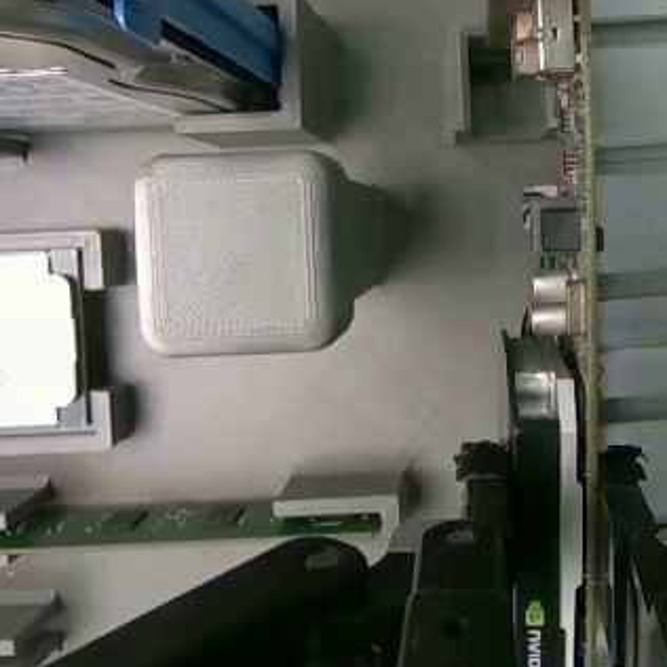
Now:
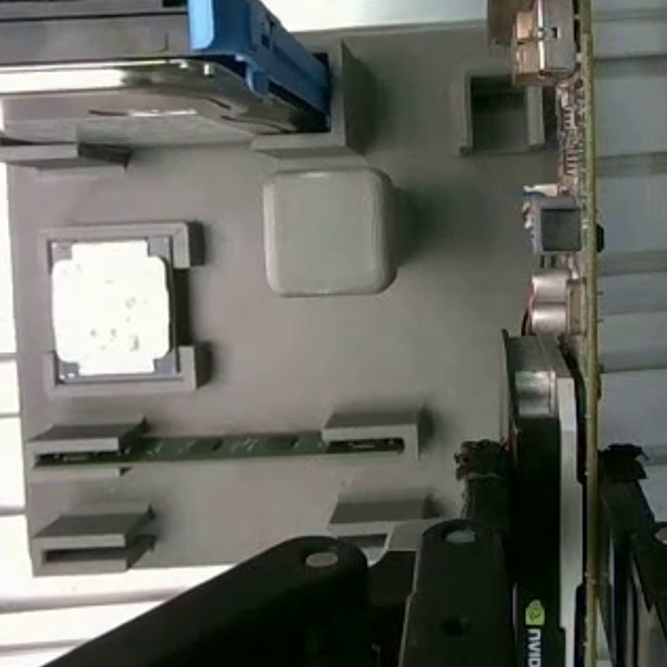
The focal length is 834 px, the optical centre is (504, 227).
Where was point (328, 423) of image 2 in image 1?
[283, 490]
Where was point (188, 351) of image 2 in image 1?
[102, 397]
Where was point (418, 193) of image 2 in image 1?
[400, 191]
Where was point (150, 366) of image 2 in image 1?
[53, 416]
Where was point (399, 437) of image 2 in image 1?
[375, 512]
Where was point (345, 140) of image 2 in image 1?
[300, 120]
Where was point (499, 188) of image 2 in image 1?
[500, 185]
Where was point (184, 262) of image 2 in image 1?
[97, 281]
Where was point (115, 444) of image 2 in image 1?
[1, 522]
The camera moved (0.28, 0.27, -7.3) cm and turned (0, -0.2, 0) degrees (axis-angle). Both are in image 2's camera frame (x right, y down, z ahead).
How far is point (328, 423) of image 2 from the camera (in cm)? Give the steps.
Same point in image 1: (283, 490)
Lens distortion: small
Corrected for the turn = (283, 490) rotated by (0, 0.2, 0) degrees = (286, 490)
Shift in y = 490 - 423 = 67 px
Pixels from centre = 490 - 227 = 263 px
Depth = (focal length * move down - pixels from centre * move ahead) / shift = (834 * 0.27 - 263 * (-7.3)) / 67 = (225.18 - (-1919.9)) / 67 = 2145.08 / 67 = 32.0 cm
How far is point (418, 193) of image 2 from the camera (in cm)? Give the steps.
Same point in image 1: (400, 191)
Lens distortion: small
Corrected for the turn = (400, 191) rotated by (0, 0.2, 0) degrees = (403, 191)
Shift in x = 403 - 418 = -15 px
Pixels from centre = 403 - 504 = -101 px
Depth = (focal length * move right - pixels from centre * move ahead) / shift = (834 * 0.28 - (-101) * (-7.3)) / (-15) = (233.52 - 737.3) / (-15) = -503.78 / (-15) = 33.6 cm
